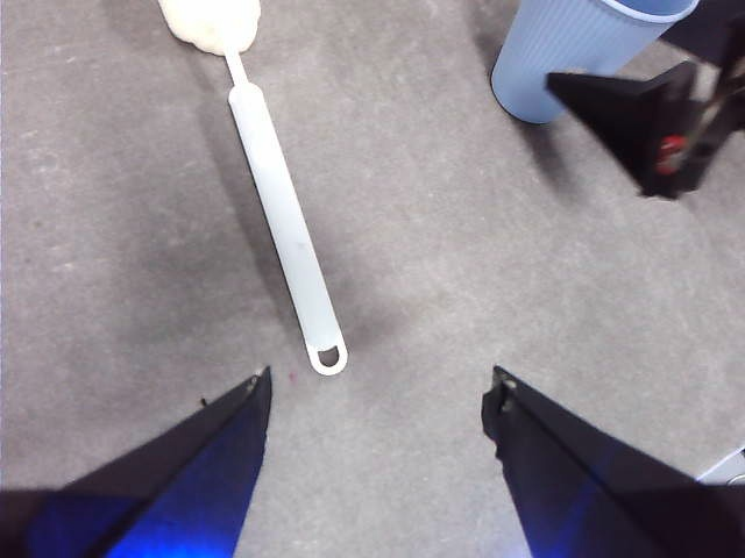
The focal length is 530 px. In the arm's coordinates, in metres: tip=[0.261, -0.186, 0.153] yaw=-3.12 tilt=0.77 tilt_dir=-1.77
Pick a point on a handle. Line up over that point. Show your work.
Handle: at (262, 148)
Going straight down, the gripper lands at: (322, 441)
Offset right in the picture ≈ -0.042 m
Offset up in the picture ≈ 0.152 m
Picture right, in the arm's axes = (cos(yaw), sin(yaw)) = (cos(-3.12), sin(-3.12)) = (-1.000, -0.022)
Picture up, in the arm's axes = (-sin(yaw), cos(yaw)) = (0.022, -1.000)
Move = offset right × picture right + offset up × picture up = -0.042 × (-1.000, -0.022) + 0.152 × (0.022, -1.000) = (0.045, -0.151) m
Target = tip + move = (0.261, -0.186) + (0.045, -0.151) = (0.306, -0.337) m
Distance to move = √(0.045² + (-0.151)²) = 0.158 m
Already lined up (within 0.02 m)? 0.158 ≥ 0.02, so no
